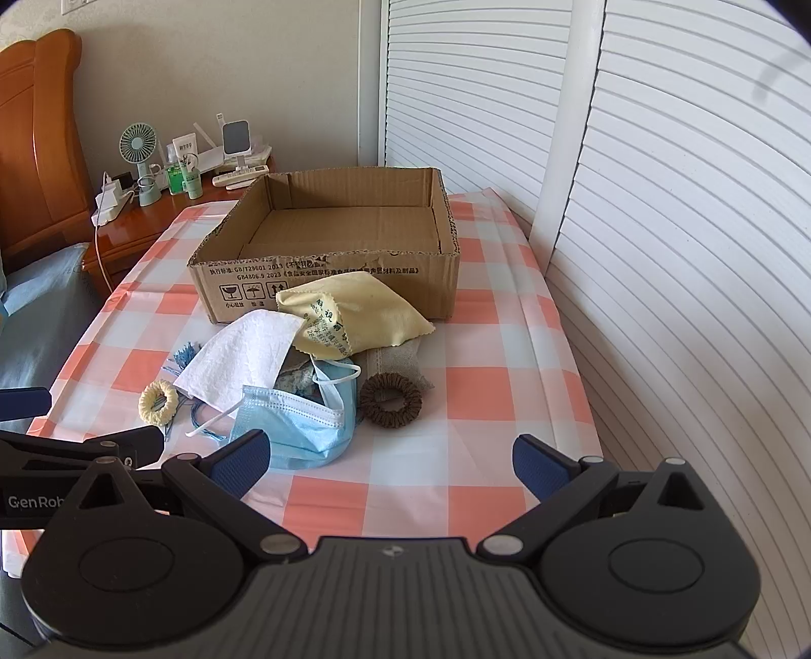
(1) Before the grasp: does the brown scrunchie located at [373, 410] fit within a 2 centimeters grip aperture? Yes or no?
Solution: no
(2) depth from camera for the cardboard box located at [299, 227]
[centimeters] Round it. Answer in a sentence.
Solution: The cardboard box located at [299, 227] sits 48 centimeters from the camera.
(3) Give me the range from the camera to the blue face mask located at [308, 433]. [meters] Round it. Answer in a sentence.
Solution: The blue face mask located at [308, 433] has a depth from the camera of 0.26 meters.
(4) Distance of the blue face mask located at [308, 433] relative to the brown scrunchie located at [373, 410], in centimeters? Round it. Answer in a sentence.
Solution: Between the brown scrunchie located at [373, 410] and the blue face mask located at [308, 433], the distance is 5 centimeters.
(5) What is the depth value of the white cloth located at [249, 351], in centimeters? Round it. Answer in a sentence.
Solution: From the viewpoint of this photo, the white cloth located at [249, 351] is 30 centimeters away.
